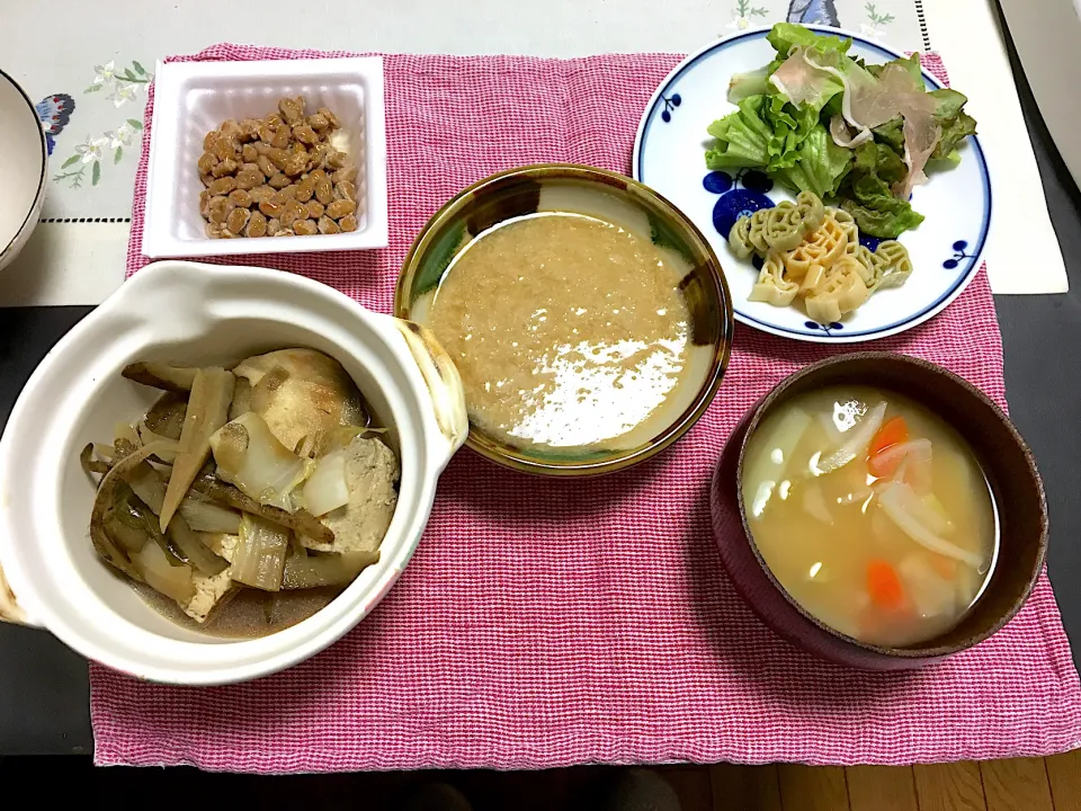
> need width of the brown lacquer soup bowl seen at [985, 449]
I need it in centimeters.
I'd say 11.6 cm.
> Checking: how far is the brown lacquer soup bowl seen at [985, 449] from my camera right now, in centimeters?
That's 42.0 cm.
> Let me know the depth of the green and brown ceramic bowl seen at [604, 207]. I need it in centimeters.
46.2 cm from the camera.
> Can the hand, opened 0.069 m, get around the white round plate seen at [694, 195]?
No.
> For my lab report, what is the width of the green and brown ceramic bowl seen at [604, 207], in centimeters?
Roughly 13.1 cm.
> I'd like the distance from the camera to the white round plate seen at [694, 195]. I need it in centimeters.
Close to 49.9 cm.
